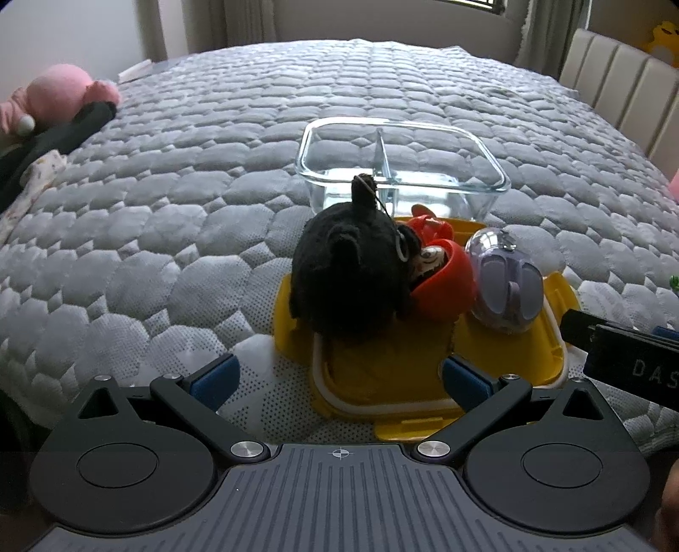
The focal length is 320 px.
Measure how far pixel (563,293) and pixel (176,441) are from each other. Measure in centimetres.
27.2 centimetres or so.
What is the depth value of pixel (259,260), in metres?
About 0.252 metres from the camera.
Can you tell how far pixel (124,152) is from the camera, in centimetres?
Close to 41.2 centimetres.
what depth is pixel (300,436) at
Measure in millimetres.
Its depth is about 168 millimetres.
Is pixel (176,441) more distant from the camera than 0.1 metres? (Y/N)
N
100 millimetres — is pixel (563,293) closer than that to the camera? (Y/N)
N
